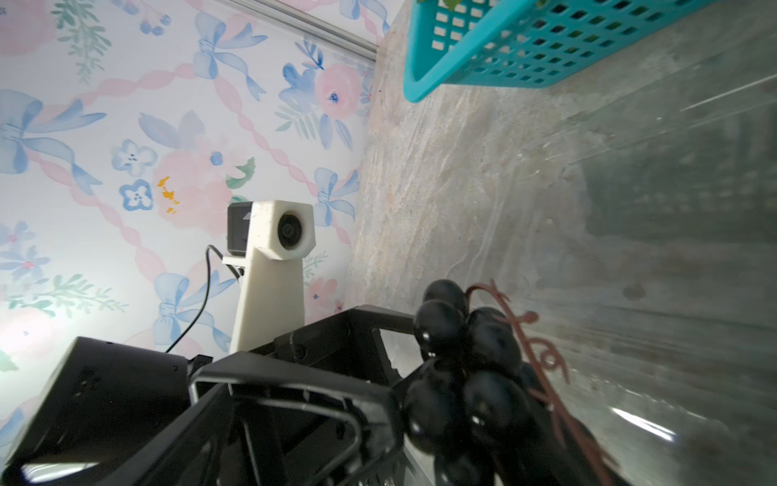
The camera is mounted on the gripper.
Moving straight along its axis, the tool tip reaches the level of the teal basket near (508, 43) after 0.14 m.
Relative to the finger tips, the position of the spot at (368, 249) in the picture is higher.
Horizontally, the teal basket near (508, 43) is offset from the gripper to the right.
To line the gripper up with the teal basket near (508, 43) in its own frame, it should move 0.08 m to the right and 0.12 m up.
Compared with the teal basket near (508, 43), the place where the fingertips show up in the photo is lower.
